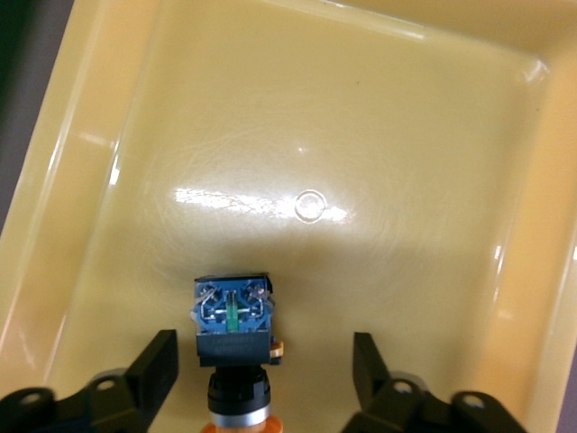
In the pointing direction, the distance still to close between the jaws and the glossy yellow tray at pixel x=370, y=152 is 3.4cm.
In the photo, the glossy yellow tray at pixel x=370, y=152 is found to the right of the gripper.
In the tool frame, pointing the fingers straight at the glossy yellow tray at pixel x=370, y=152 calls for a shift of 5.4cm to the right and 9.1cm up.
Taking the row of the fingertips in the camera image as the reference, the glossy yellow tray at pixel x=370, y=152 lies above it.
